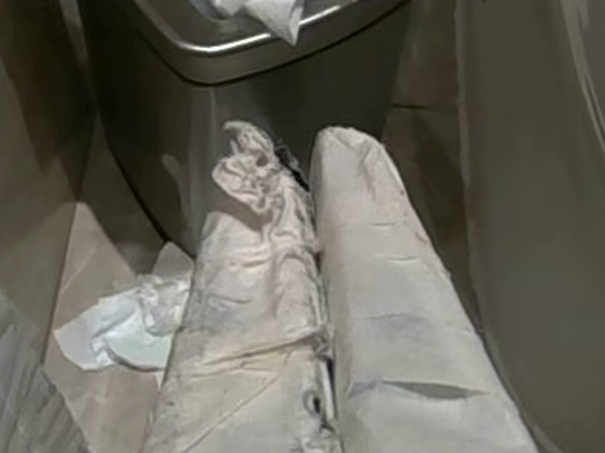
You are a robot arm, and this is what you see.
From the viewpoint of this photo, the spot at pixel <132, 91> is sixty-three centimetres away.
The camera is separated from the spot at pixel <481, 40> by eighty-two centimetres.
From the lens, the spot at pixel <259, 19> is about fifty-two centimetres away.
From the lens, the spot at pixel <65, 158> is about seventy-five centimetres away.
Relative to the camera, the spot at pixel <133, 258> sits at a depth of seventy-seven centimetres.
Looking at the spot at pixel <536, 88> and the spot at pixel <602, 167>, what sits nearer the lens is the spot at pixel <602, 167>.
